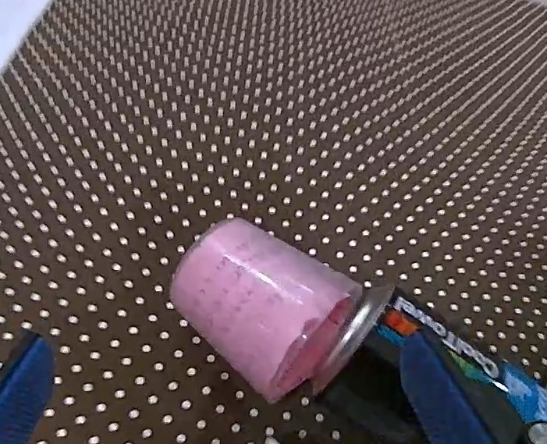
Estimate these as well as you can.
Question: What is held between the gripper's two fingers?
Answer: Nothing appears to be gripped

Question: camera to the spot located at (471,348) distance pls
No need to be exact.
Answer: about 8 in

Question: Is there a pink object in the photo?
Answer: Yes, there is a pink cup-shaped object.

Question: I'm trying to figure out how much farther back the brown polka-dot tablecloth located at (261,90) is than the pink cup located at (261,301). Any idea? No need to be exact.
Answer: about 6 in

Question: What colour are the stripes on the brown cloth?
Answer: It has pale dots, not stripes

